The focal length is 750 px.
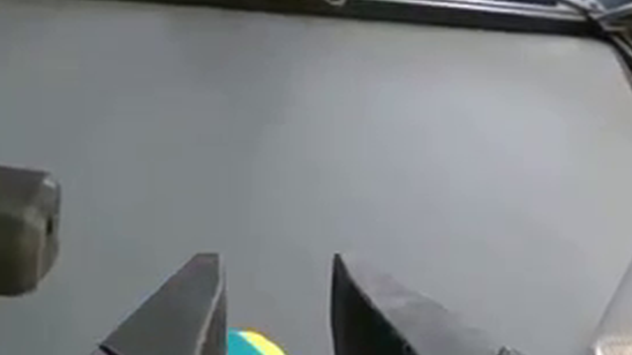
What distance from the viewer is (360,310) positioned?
0.091 meters

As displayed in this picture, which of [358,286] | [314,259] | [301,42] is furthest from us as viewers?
[301,42]

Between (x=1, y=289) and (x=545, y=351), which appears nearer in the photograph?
(x=1, y=289)

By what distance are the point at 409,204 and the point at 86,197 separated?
0.202m

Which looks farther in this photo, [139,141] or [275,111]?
[275,111]

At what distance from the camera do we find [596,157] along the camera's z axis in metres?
0.591

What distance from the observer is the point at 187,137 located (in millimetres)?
486

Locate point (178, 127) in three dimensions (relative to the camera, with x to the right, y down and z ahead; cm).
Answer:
(-9.1, -3.3, 49.1)

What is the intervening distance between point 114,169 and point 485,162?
0.263 metres

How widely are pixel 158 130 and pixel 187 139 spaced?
0.81 inches

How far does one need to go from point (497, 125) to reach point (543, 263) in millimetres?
149

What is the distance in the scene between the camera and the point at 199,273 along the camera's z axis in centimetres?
9.6

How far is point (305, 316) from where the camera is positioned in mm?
392

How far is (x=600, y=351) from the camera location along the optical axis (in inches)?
16.57

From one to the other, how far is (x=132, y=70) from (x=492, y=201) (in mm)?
264

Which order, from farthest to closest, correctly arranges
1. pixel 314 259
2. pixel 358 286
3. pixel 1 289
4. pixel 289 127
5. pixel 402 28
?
pixel 402 28
pixel 289 127
pixel 314 259
pixel 1 289
pixel 358 286

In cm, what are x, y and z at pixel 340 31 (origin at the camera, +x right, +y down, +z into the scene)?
(1.9, -12.6, 65.6)

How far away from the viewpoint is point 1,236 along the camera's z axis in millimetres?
224

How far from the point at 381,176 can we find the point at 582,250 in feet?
0.436

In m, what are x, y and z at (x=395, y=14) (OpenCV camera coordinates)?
(0.069, -0.147, 0.693)

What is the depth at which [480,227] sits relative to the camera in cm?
48.9

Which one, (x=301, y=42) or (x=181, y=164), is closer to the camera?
(x=181, y=164)

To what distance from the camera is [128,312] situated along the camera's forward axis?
363mm
